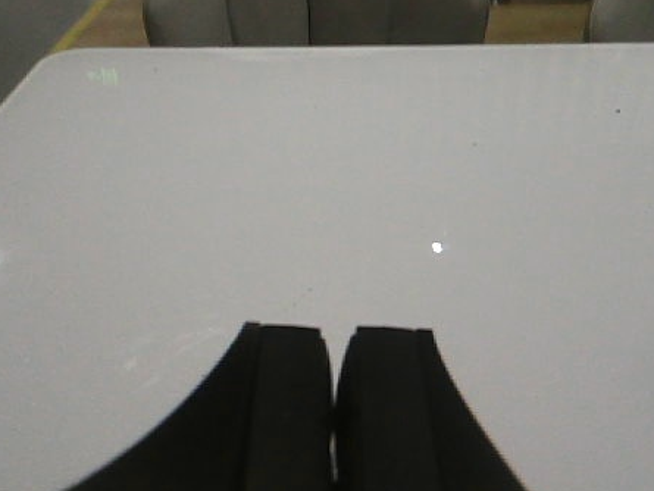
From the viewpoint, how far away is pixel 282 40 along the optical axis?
1.116m

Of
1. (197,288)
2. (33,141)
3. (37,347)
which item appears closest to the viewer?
(37,347)

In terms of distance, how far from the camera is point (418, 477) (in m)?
0.080

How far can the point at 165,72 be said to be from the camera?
0.808 metres

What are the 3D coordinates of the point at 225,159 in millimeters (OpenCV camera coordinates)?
(-91, -77, 645)

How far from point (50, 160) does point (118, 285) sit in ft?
0.674

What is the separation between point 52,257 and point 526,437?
0.350 metres

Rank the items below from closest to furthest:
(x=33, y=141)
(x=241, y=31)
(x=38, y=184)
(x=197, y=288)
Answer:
(x=197, y=288) < (x=38, y=184) < (x=33, y=141) < (x=241, y=31)

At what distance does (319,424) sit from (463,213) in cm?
49.1

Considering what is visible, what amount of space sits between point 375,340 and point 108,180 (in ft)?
1.806

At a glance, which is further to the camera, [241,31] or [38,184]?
[241,31]

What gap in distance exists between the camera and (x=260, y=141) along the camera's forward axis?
26.49 inches

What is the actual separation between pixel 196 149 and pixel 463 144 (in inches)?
9.70

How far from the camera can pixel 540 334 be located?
453 millimetres

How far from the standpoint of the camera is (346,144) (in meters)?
0.664

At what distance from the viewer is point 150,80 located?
793mm

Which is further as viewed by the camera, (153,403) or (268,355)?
(153,403)

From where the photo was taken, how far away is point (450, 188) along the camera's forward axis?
23.54 inches

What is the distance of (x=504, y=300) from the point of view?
0.481 meters

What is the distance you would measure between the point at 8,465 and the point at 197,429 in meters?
0.346

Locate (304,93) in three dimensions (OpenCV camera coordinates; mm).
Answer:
(-23, -161, 759)

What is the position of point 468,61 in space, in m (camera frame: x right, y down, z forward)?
(0.162, -0.212, 0.819)

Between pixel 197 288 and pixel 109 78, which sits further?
pixel 109 78
